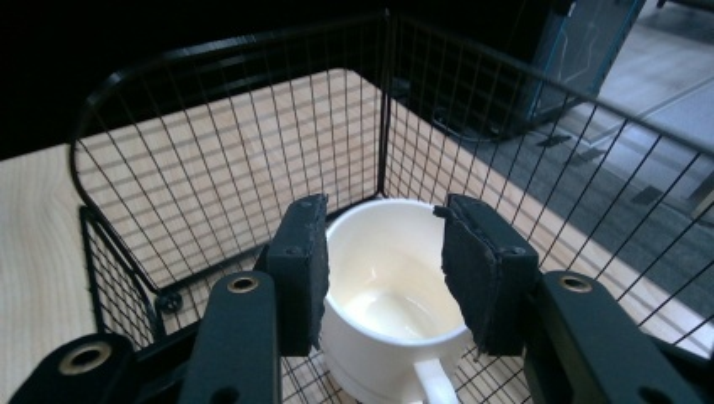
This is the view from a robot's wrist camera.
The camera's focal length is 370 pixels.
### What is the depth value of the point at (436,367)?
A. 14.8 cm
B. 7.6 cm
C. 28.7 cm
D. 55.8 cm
A. 14.8 cm

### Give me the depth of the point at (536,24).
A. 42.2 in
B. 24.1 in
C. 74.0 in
A. 42.2 in

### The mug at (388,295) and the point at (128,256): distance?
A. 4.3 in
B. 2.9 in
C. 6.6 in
C. 6.6 in

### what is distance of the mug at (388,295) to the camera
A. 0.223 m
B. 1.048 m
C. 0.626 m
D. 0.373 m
A. 0.223 m

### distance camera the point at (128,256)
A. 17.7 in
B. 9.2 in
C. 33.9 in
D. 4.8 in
B. 9.2 in

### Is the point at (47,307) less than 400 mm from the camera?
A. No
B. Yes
B. Yes

